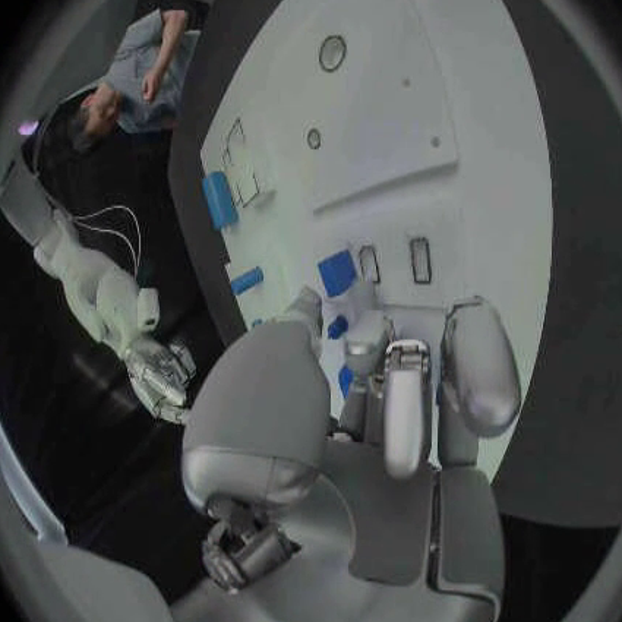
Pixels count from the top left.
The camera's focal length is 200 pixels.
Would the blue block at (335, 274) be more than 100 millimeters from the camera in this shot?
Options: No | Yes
Yes
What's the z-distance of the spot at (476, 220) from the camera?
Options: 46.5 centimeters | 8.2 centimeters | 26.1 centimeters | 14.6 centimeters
8.2 centimeters
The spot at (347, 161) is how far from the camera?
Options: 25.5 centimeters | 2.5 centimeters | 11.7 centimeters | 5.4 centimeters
11.7 centimeters
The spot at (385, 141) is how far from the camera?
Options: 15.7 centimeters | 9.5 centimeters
9.5 centimeters
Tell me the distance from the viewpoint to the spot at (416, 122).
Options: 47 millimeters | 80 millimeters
80 millimeters
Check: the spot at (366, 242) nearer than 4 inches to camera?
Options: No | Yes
No
